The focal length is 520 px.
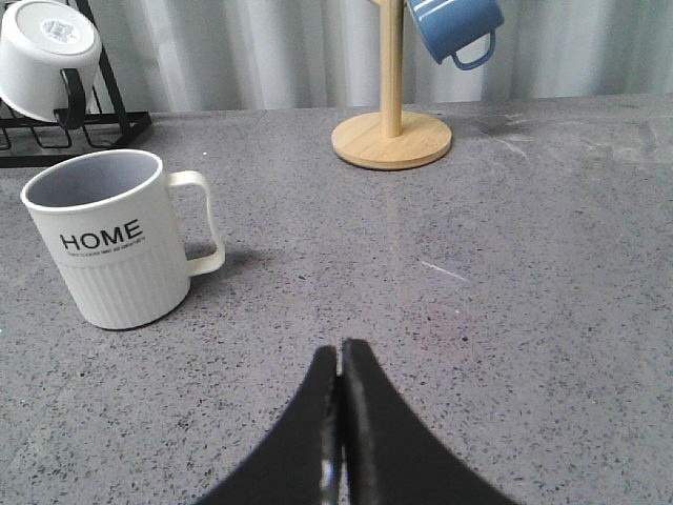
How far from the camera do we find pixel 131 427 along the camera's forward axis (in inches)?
11.08

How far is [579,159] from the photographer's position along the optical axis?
0.50 metres

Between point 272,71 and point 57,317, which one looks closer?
point 57,317

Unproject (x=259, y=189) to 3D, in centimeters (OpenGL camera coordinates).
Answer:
(-7.2, 4.9, -50.4)

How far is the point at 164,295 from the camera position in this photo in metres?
0.35

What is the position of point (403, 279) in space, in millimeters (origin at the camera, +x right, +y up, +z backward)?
(50, -28, -370)

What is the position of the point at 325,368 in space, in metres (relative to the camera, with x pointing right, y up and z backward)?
(-0.002, -0.025, -0.099)

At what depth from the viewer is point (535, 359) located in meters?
0.30

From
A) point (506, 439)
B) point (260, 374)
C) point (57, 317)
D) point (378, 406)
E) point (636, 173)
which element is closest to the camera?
point (378, 406)

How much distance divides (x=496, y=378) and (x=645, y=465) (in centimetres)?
7.7

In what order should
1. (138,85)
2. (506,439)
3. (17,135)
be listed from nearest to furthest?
(506,439) < (17,135) < (138,85)

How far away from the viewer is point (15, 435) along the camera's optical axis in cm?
28.3

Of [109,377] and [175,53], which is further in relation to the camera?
[175,53]

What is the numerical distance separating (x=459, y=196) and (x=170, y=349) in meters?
0.28

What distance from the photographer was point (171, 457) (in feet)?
0.87

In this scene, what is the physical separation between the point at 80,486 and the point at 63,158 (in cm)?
43.1

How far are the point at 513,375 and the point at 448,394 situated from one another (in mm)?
40

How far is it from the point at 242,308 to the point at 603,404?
0.732 ft

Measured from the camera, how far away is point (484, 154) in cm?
53.0

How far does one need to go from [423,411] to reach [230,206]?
0.28 metres

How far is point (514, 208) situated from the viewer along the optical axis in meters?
0.44

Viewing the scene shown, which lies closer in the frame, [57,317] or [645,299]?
[645,299]

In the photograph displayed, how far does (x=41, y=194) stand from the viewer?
1.061 ft
